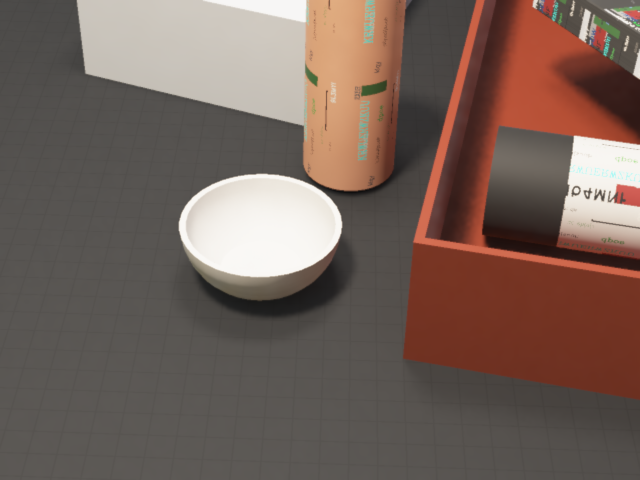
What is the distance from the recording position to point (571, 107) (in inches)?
30.61

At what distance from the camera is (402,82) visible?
80.1 cm

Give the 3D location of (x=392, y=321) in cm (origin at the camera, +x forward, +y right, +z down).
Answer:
(62.8, 3.7, 4.2)

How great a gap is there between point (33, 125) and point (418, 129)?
23.7cm

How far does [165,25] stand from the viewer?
75.2cm

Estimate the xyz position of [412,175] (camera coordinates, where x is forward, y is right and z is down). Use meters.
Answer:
(0.724, 0.054, -0.038)

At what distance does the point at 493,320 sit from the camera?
57.9cm

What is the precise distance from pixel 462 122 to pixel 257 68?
130 mm

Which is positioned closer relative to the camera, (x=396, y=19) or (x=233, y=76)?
(x=396, y=19)

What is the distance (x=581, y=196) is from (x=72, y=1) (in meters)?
0.421

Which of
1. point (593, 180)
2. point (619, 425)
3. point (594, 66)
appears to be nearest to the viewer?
point (619, 425)

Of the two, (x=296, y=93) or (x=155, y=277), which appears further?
(x=296, y=93)

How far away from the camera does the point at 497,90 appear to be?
0.791m

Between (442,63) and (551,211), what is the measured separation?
0.707 feet

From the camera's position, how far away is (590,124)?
0.763m

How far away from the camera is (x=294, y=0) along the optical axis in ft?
2.398

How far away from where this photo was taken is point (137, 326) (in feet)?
2.038
